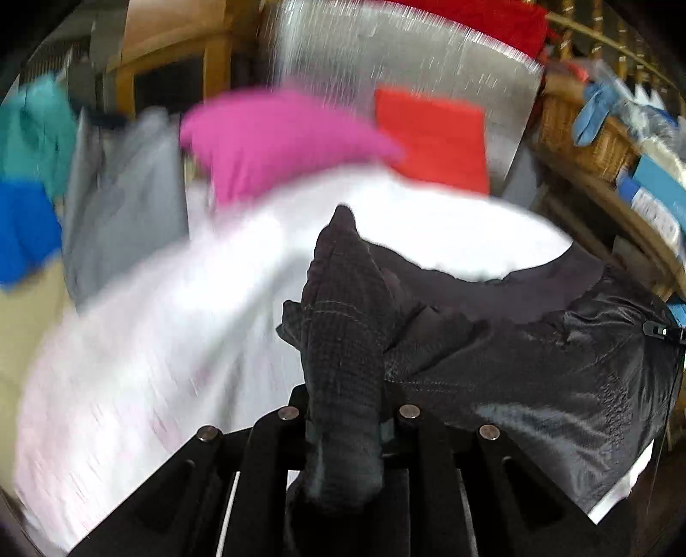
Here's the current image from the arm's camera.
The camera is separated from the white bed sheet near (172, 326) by 28.3 centimetres.
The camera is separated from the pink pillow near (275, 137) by 34.6 centimetres.
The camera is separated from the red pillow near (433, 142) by 71.6 centimetres.
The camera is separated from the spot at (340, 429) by 6.8 centimetres.
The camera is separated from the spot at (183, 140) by 38.5 centimetres.
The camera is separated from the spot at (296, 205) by 47.3 centimetres.
